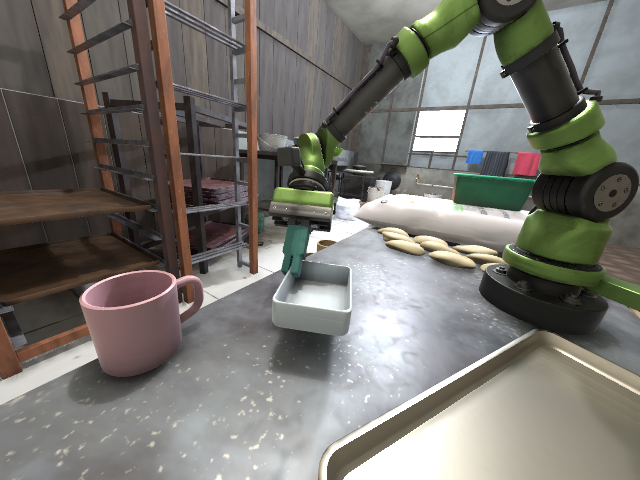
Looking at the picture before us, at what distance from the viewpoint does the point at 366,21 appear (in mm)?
3382

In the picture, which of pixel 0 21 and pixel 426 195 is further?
pixel 426 195

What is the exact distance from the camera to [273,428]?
0.684 feet

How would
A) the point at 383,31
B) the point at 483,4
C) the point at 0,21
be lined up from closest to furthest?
1. the point at 483,4
2. the point at 0,21
3. the point at 383,31

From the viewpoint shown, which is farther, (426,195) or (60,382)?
(426,195)

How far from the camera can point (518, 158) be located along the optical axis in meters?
3.226

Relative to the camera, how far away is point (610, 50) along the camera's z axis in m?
2.688

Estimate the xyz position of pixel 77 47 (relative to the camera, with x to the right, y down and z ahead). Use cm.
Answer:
(-102.9, -81.7, 99.8)

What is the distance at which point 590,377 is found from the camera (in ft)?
0.949

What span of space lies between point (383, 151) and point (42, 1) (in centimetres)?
402.7

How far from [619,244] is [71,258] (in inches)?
207.05

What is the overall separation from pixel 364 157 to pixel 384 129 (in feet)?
1.914

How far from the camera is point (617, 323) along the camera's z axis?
41.0cm

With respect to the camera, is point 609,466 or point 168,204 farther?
point 168,204

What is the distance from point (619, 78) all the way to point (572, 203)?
425.1cm

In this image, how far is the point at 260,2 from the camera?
2.299 metres

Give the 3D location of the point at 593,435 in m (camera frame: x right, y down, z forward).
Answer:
(0.260, 0.186, 0.223)

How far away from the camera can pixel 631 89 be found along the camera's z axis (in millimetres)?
2670

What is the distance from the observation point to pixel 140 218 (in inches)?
69.33

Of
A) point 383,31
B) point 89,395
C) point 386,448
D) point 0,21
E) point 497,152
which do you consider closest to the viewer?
point 386,448

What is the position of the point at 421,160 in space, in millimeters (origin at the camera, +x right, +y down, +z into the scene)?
(1726, -1352, 3997)

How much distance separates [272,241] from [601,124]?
193.9 cm

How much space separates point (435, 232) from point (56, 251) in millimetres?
1652
